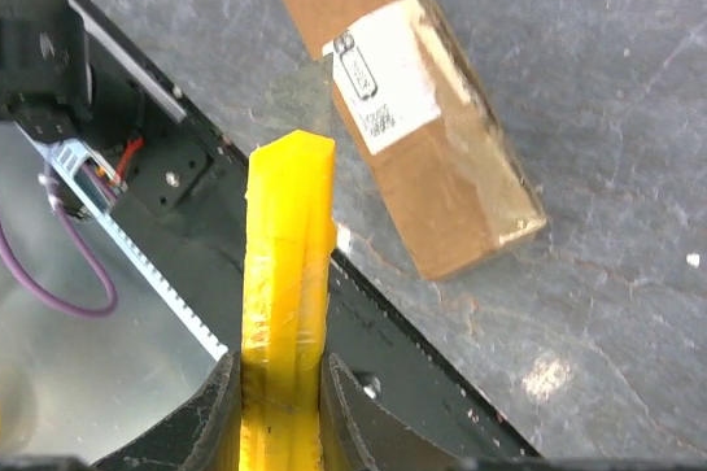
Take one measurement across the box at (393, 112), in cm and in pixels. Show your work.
Actual size ≈ 7.5 cm
Edge pixels: (351, 134), (472, 74)
Size in pixels = √((472 - 351)² + (134 - 74)²) = 135 px
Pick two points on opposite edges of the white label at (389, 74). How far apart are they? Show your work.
Actual size ≈ 4.8 cm
Edge pixels: (344, 98), (421, 59)
Size in pixels = √((421 - 344)² + (98 - 59)²) = 86 px
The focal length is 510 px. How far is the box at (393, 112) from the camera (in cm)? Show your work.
Distance from the camera = focal length × actual size / size in pixels = 510 × 7.5 / 135 = 28.3 cm
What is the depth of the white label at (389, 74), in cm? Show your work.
Distance from the camera = focal length × actual size / size in pixels = 510 × 4.8 / 86 = 28.5 cm
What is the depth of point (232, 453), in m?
0.105
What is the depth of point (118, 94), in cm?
40.8
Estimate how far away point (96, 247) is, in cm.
46.9
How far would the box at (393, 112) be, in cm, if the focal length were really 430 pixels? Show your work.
Distance from the camera = focal length × actual size / size in pixels = 430 × 7.5 / 135 = 23.9 cm
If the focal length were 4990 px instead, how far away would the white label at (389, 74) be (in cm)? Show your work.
Distance from the camera = focal length × actual size / size in pixels = 4990 × 4.8 / 86 = 278.5 cm
